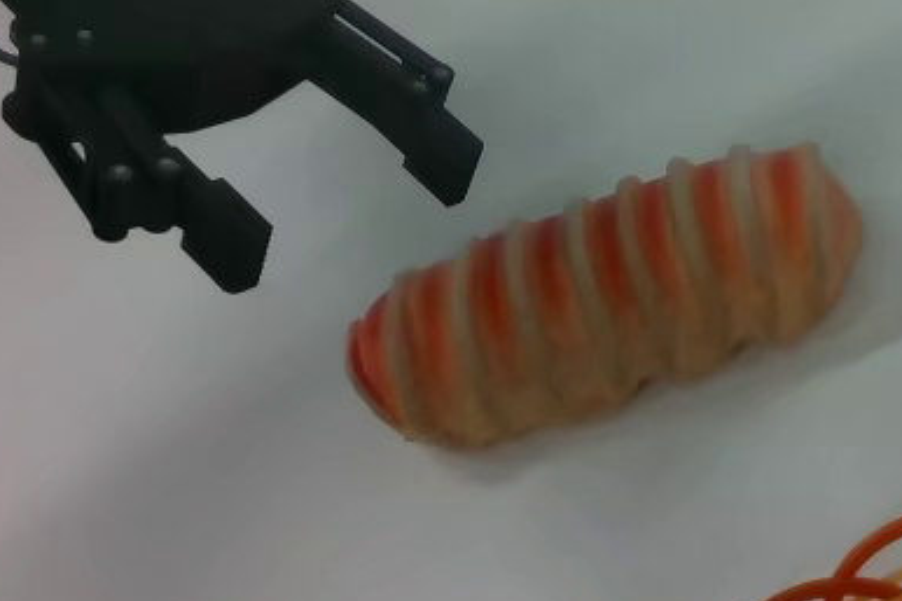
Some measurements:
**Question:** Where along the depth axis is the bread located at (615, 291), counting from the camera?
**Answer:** 38.1 cm

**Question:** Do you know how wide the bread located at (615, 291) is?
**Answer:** 5.3 cm

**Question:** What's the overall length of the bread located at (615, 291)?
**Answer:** 14.3 cm

